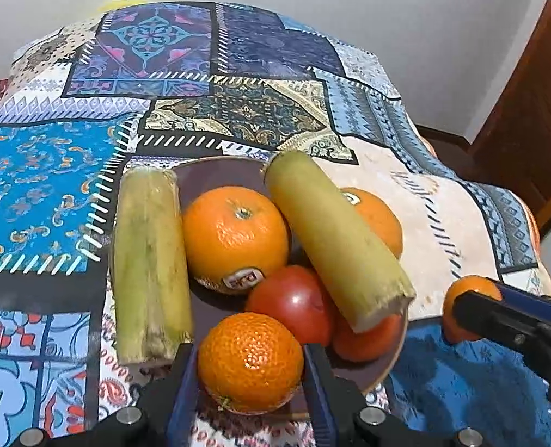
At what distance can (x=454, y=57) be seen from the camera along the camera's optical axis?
156.9 centimetres

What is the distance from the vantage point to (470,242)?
280mm

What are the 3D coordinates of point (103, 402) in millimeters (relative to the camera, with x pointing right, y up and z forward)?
(-83, -85, 129)

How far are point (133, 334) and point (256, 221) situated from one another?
8.7cm

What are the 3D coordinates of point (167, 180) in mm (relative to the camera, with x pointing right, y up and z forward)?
(-59, 25, 177)

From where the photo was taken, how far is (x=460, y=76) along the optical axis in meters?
1.683

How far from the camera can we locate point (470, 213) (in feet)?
0.978

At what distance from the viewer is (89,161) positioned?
26.6cm

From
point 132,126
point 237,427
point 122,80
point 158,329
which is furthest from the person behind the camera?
point 122,80

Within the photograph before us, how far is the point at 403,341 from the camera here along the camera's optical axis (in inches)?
7.60

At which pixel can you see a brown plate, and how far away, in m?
[366, 379], 0.168 m

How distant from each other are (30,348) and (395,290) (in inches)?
7.28

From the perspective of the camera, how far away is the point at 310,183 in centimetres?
17.7

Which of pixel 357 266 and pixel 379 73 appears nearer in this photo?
pixel 357 266

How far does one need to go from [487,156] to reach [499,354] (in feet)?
7.062

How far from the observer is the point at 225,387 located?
0.096 m

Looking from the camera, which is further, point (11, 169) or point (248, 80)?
point (248, 80)

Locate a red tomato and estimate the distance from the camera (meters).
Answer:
(293,309), 0.148 meters

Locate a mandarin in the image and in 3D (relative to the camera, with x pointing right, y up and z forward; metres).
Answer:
(250, 363), at (-0.007, -0.043, 0.097)

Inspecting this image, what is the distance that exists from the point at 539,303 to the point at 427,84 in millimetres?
1929
